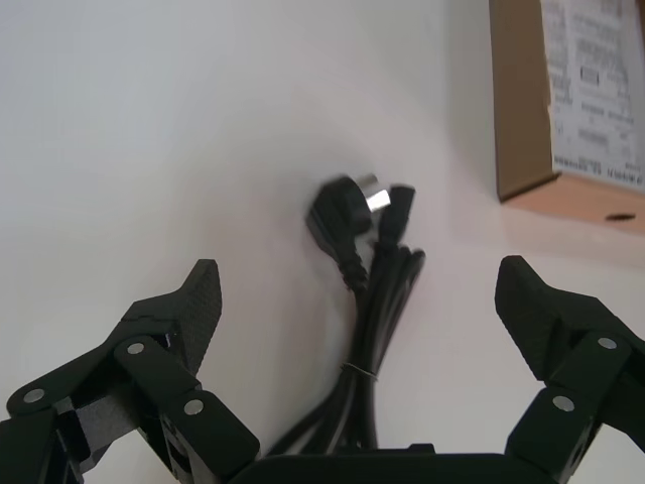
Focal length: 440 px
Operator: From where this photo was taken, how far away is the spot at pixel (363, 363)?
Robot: 0.203 m.
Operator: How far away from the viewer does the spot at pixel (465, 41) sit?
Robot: 0.327 m.
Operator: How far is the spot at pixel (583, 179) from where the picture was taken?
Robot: 0.251 m.
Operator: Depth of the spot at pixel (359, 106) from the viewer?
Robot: 0.277 m.
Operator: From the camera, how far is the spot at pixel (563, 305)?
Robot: 0.115 m.
